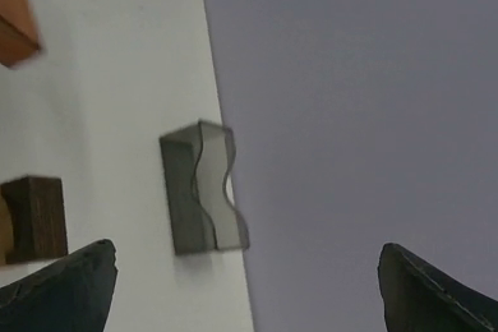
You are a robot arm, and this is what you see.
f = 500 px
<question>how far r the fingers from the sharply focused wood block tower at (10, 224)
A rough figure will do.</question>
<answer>Roughly 10 inches.</answer>
